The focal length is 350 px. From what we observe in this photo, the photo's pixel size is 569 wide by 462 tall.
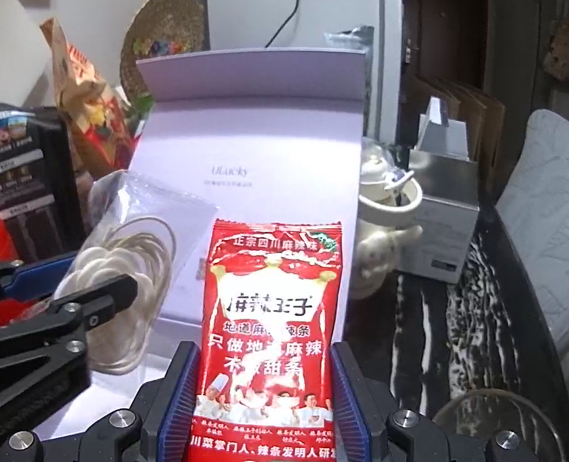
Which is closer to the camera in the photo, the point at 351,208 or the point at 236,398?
the point at 236,398

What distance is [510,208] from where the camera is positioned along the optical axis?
641mm

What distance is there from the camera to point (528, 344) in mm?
309

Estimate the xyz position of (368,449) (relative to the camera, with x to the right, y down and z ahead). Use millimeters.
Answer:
(20, 49, 67)

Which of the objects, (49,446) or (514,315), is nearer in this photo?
(49,446)

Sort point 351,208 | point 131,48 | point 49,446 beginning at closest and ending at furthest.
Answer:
point 49,446, point 351,208, point 131,48

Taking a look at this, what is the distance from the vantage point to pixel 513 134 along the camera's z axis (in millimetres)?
2575

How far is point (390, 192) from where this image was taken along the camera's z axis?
0.302 m

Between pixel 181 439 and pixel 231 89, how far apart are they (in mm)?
321

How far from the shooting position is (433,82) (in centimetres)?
113.0

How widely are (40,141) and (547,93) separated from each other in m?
2.910

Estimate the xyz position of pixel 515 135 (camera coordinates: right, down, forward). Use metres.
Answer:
(2.022, -0.868, 2.532)

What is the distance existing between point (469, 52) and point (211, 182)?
3.729 m

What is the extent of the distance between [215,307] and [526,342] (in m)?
0.361

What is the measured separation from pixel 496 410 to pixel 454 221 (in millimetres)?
204

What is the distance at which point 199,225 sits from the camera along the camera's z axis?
209 mm

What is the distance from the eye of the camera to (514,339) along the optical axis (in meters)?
0.316

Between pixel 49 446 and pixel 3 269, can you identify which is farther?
pixel 3 269

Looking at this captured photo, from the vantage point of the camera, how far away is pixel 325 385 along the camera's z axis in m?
0.107

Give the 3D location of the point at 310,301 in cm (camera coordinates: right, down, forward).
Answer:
(1.0, 2.7, 13.1)

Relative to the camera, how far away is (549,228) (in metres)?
0.503

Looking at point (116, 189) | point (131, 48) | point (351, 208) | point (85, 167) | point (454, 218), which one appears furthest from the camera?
point (131, 48)

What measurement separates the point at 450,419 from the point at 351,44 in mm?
523
